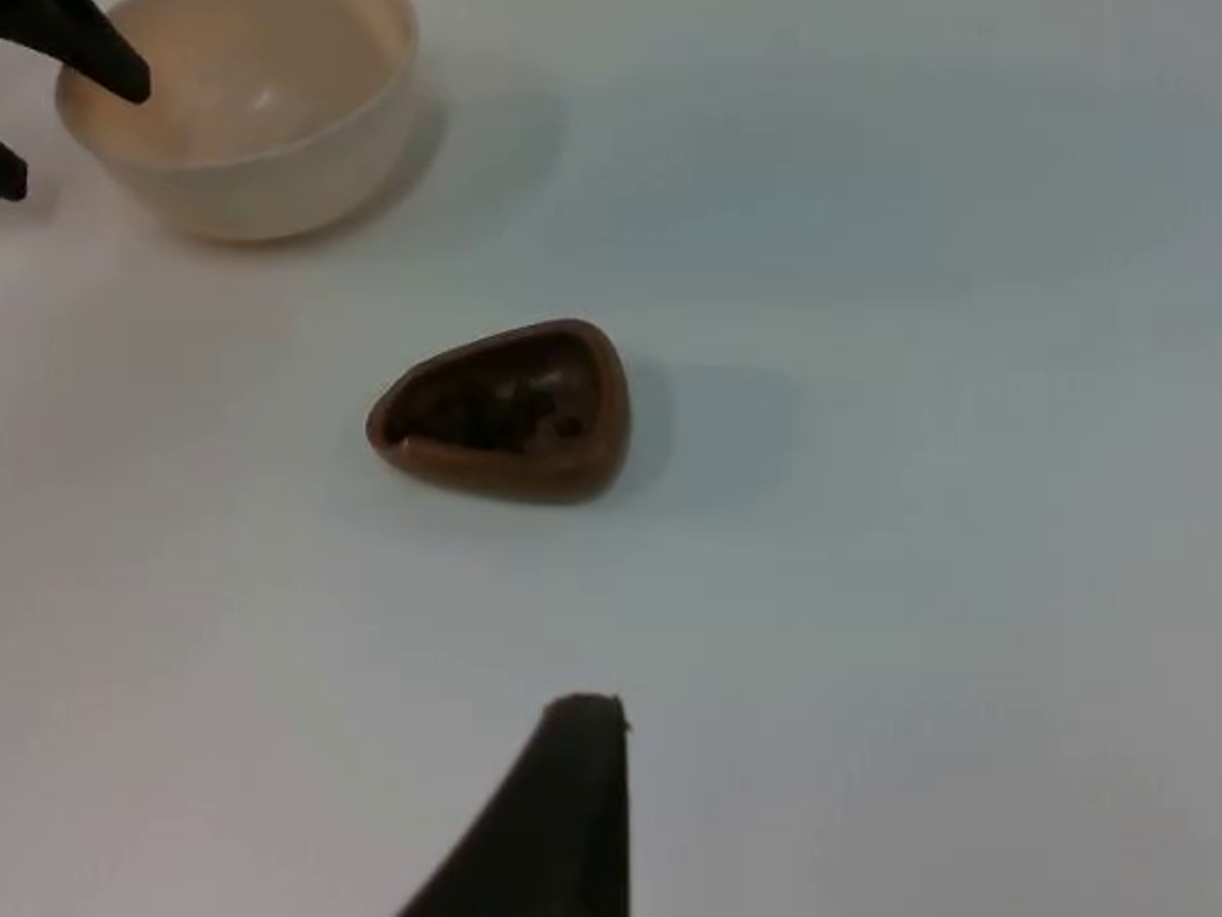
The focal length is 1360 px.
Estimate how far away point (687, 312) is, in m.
0.542
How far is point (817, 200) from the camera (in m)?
0.579
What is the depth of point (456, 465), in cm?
47.4
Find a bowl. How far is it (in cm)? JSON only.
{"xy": [274, 122], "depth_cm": 62.8}
